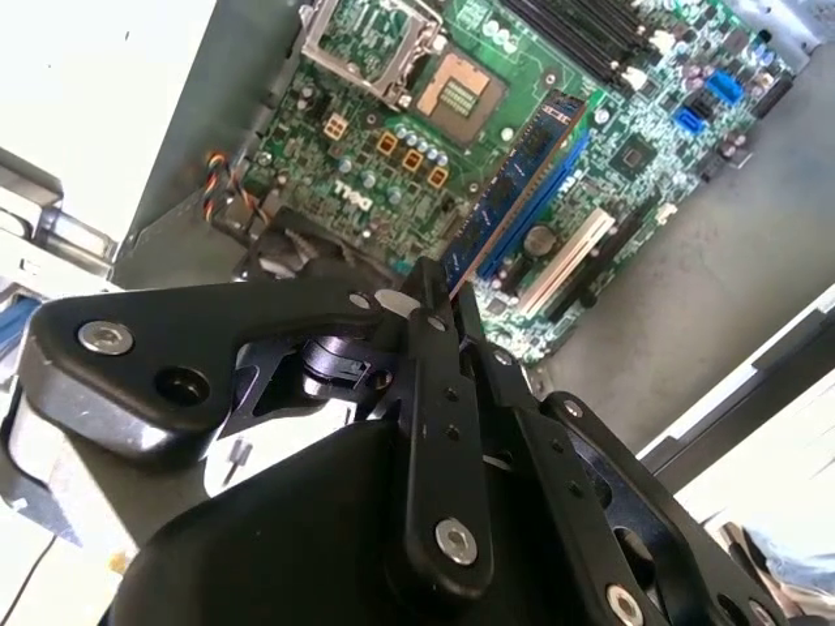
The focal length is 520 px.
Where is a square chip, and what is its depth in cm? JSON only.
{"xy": [636, 153], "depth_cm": 31.6}
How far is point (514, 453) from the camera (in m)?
0.091
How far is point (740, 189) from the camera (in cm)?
29.7
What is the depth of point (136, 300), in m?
0.079
